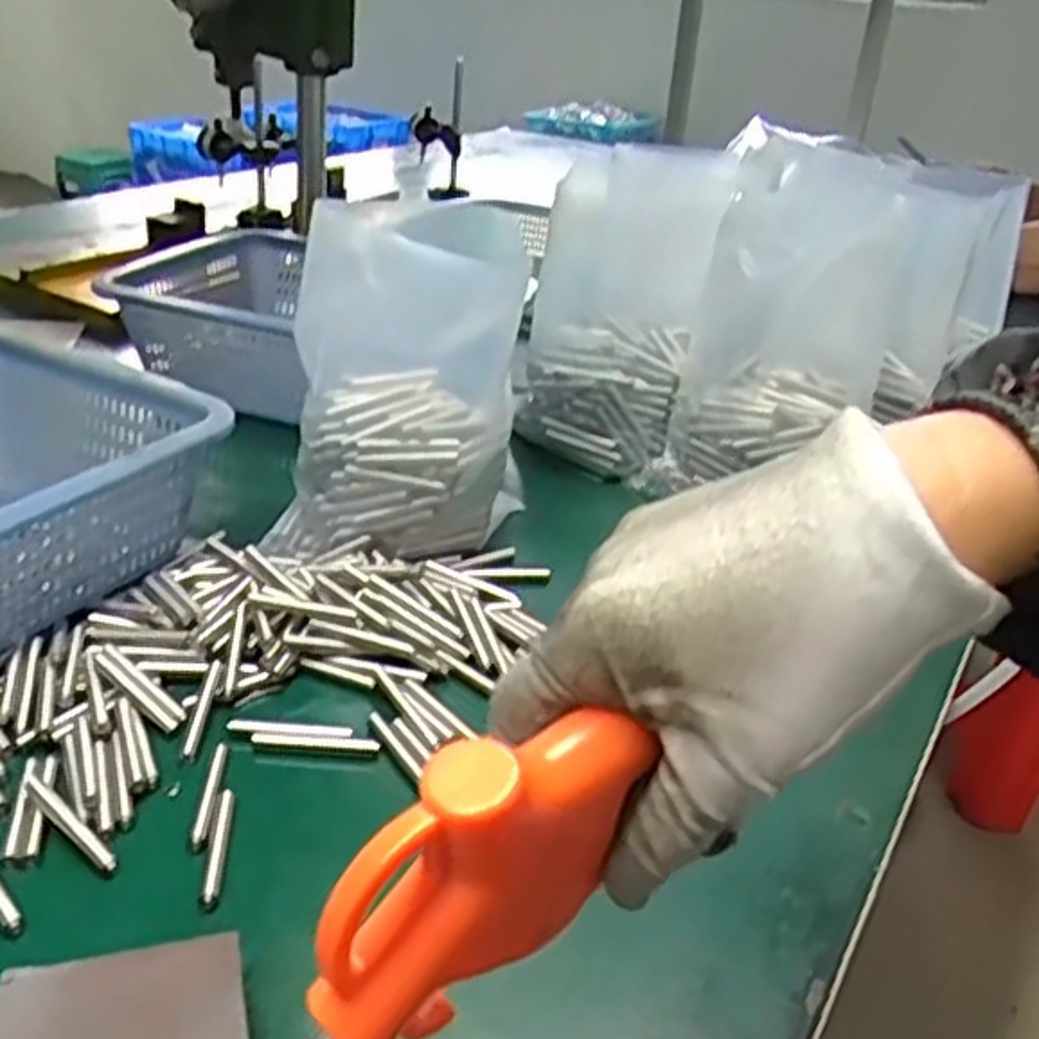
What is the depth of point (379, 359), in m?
0.56
